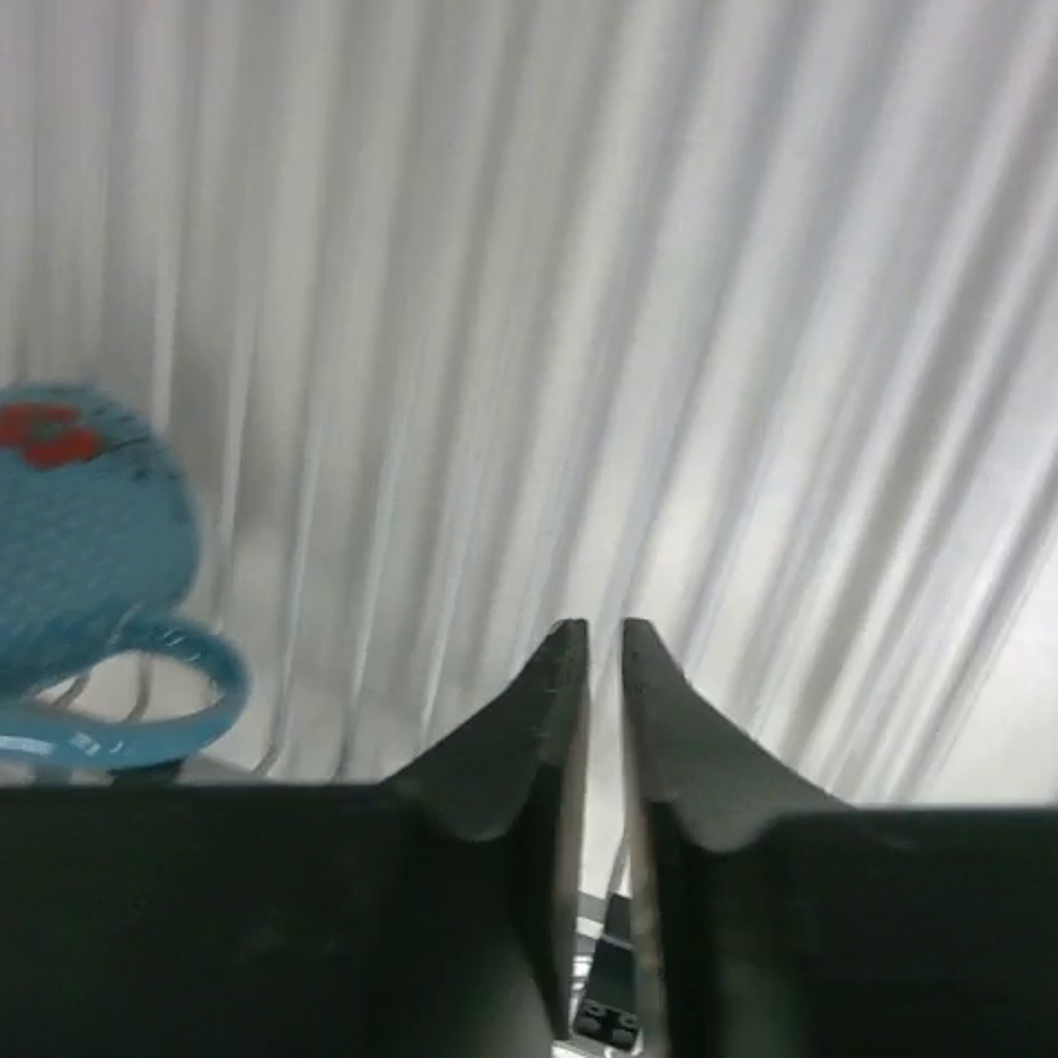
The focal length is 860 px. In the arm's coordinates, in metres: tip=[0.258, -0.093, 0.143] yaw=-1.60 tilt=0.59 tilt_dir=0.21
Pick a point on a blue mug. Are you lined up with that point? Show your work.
Blue mug: at (40, 534)
Where the gripper would land: (671, 471)
Offset right in the image ≈ -0.146 m
Offset up in the image ≈ 0.002 m
Image right, in the arm's axes = (cos(yaw), sin(yaw)) = (cos(-1.60), sin(-1.60)) = (-0.029, -1.000)
Image up, in the arm's axes = (-sin(yaw), cos(yaw)) = (1.000, -0.029)
Move = offset right × image right + offset up × image up = -0.146 × (-0.029, -1.000) + 0.002 × (1.000, -0.029) = (0.006, 0.146) m
Goal = tip + move = (0.258, -0.093) + (0.006, 0.146) = (0.264, 0.053) m
Length of the move = √(0.006² + 0.146²) = 0.146 m
Lined up (within 0.02 m)? 0.146 ≥ 0.02, so no
